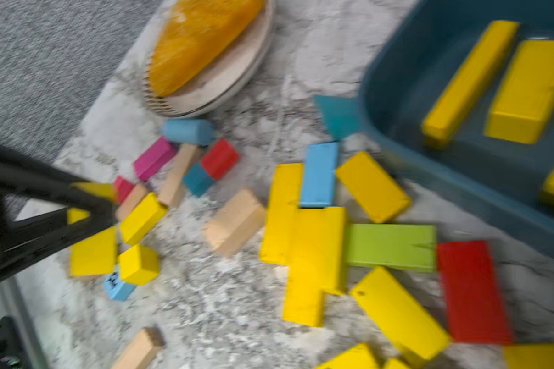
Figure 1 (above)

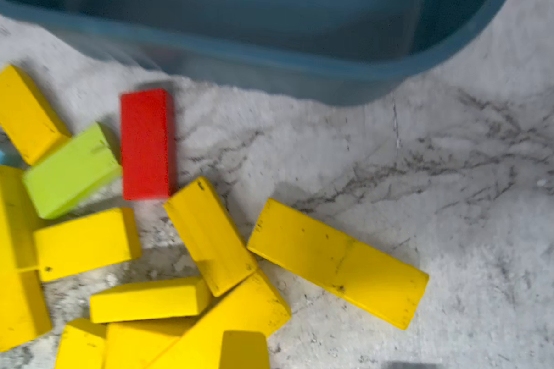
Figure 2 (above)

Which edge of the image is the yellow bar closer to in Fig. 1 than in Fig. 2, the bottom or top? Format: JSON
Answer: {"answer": "top"}
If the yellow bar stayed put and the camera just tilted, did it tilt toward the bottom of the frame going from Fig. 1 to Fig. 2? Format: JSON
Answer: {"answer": "no"}
